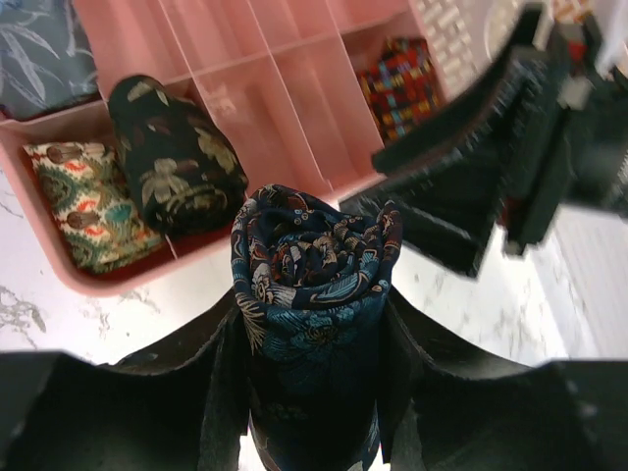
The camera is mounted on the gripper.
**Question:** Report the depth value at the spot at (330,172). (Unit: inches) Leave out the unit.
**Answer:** 14.4

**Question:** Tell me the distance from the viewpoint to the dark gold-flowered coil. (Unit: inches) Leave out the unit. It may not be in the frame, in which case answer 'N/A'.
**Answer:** 8.5

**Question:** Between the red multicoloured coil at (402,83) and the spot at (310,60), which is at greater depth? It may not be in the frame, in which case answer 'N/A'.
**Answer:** spot at (310,60)

